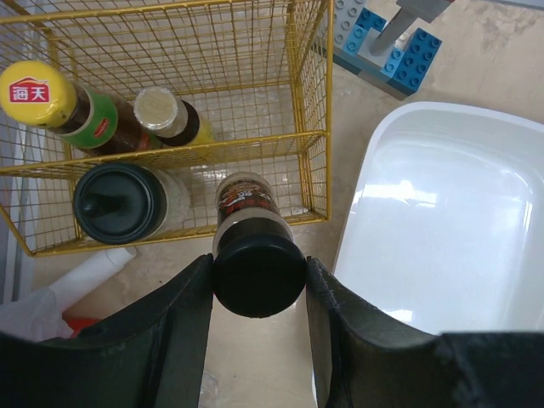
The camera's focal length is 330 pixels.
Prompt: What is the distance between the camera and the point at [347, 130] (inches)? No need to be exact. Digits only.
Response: 16

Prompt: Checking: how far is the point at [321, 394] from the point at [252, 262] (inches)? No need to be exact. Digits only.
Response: 2

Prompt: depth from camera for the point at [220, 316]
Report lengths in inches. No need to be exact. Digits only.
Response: 16

